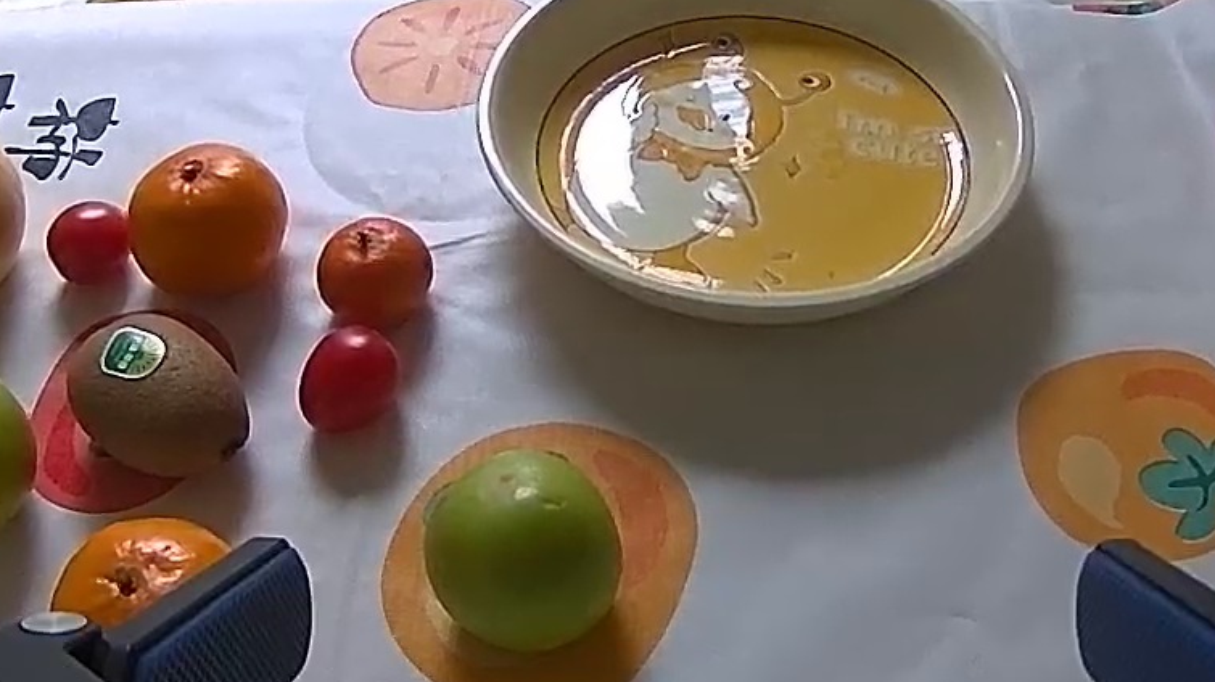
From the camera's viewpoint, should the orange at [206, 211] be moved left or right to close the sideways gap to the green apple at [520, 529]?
right
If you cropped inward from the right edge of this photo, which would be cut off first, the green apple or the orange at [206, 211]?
the green apple
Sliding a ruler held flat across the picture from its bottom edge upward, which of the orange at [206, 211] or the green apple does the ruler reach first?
the green apple
